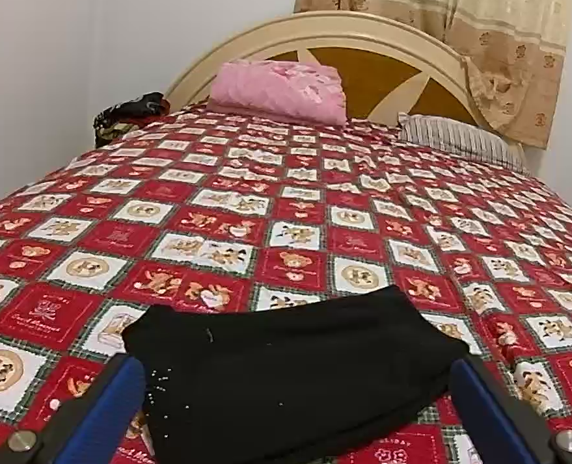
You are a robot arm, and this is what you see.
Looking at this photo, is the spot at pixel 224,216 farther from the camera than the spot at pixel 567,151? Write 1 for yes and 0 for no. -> 0
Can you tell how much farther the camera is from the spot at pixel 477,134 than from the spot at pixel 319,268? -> Approx. 104.4 centimeters
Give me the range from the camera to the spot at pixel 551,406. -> Approx. 28.7 centimeters
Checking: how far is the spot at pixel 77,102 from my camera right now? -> Approx. 175.1 centimeters
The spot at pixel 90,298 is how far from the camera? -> Approx. 36.6 centimeters
